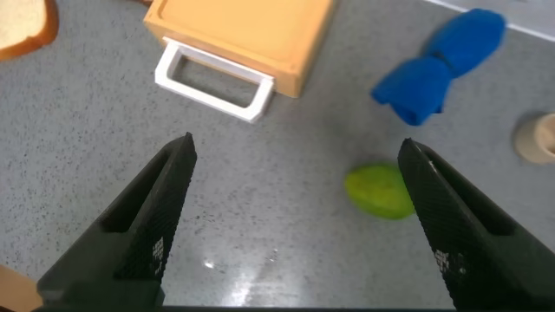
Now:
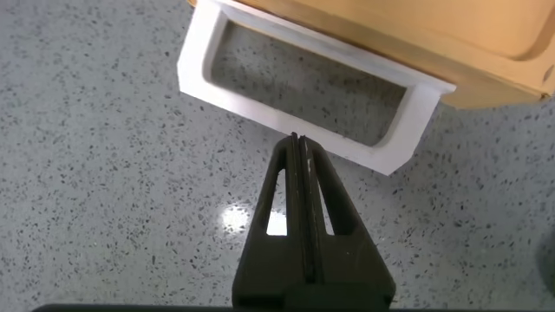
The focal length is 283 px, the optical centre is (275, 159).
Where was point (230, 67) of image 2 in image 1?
[183, 79]
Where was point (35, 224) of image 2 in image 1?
[56, 166]
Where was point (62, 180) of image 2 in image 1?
[79, 139]
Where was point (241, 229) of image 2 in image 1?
hidden
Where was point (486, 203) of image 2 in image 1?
[314, 148]
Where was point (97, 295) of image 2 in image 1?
[87, 212]
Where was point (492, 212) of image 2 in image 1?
[318, 153]
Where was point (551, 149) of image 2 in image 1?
[343, 120]
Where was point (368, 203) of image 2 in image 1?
[253, 149]
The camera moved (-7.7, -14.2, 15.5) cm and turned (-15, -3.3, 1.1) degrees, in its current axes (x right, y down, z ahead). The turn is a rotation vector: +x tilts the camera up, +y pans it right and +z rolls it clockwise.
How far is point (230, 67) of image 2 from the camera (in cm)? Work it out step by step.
In image 1: (183, 79)
Lens distortion: small
Without the rotation = (183, 79) rotated by (15, 3.3, -1.1) degrees = (189, -5)
Shift in y = -5 - 67 = -72 px
Pixels from centre = -5 - 159 = -164 px
Depth = (focal length · move down - pixels from centre · move ahead) / shift = (283 · (-14.2) - (-164) · 15.5) / (-72) = (-4018.6 - (-2542)) / (-72) = -1476.6 / (-72) = 20.5 cm
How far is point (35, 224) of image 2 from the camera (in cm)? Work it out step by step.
In image 1: (56, 166)
Lens distortion: small
Without the rotation = (56, 166) rotated by (15, 3.3, -1.1) degrees = (75, 96)
Shift in y = 96 - 224 = -128 px
Pixels from centre = 96 - 159 = -63 px
Depth = (focal length · move down - pixels from centre · move ahead) / shift = (283 · (-14.2) - (-63) · 15.5) / (-128) = (-4018.6 - (-976.5)) / (-128) = -3042.1 / (-128) = 23.8 cm
